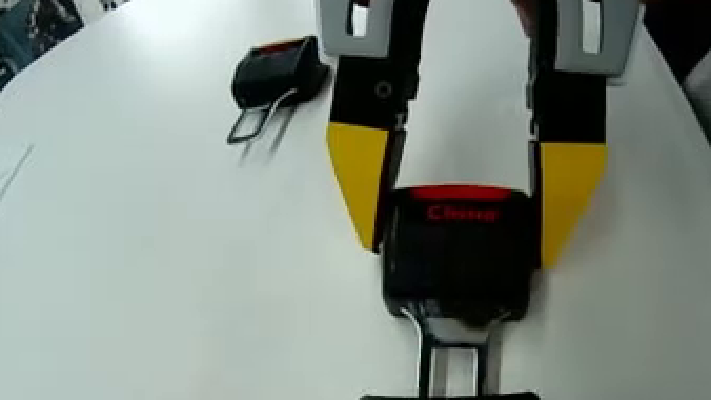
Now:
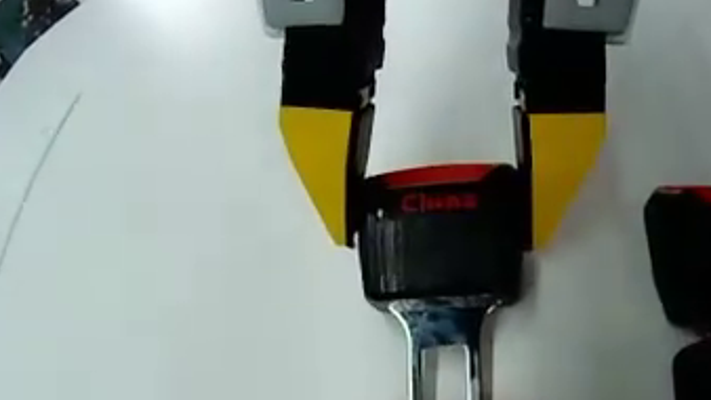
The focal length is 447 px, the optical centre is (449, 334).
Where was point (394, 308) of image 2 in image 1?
moved
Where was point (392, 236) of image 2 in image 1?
moved
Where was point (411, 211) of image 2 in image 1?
moved
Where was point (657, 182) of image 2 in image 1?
hidden
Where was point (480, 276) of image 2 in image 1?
moved
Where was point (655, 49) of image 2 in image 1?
[481, 102]
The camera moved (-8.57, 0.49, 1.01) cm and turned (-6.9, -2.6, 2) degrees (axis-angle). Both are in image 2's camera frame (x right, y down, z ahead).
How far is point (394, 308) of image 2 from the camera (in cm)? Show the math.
Match in image 1: it moved, so can't triangulate
Estimated depth ≈ 13.6 cm
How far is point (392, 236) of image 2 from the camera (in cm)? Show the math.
Match in image 1: it moved, so can't triangulate
Estimated depth ≈ 12.9 cm
